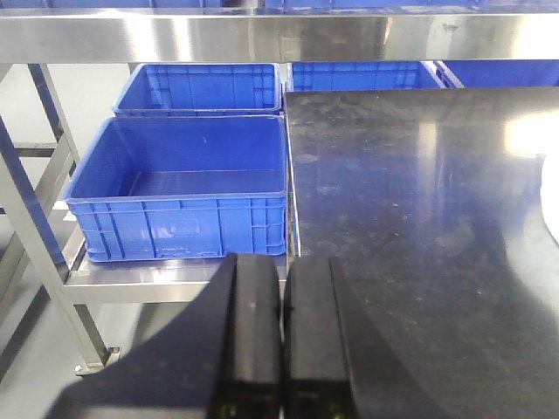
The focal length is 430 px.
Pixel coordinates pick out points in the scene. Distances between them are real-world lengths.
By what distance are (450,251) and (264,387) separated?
319 millimetres

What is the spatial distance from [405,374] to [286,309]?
0.114 feet

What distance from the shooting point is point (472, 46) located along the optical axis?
1.834 ft

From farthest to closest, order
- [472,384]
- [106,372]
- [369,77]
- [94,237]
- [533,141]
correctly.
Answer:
[369,77] > [94,237] > [533,141] > [472,384] > [106,372]

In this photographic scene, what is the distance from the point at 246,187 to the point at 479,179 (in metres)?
0.714

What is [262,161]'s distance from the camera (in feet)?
3.739

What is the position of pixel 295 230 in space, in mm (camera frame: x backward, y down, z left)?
(-391, 37, -24)

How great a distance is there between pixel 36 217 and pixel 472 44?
72.9 cm

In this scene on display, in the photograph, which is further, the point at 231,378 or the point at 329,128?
the point at 329,128

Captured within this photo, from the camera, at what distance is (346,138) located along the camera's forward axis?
507 mm

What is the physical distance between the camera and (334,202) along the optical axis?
0.413 meters

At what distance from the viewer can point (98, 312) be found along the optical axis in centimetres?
123.2

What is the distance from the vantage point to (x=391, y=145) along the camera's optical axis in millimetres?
493

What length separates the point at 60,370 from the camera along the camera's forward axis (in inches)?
44.20

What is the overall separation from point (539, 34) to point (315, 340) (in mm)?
618

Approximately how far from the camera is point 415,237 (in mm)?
375

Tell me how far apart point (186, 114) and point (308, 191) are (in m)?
0.707

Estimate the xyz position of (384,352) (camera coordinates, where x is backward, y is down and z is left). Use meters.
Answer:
(-0.079, 0.030, -0.021)

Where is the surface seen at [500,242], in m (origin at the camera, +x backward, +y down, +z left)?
(-0.368, 0.045, -0.196)

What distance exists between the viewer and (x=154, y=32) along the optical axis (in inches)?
21.25

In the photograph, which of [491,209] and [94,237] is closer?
[491,209]

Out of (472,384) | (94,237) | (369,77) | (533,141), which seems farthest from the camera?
(369,77)

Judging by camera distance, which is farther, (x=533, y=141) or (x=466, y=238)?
(x=533, y=141)
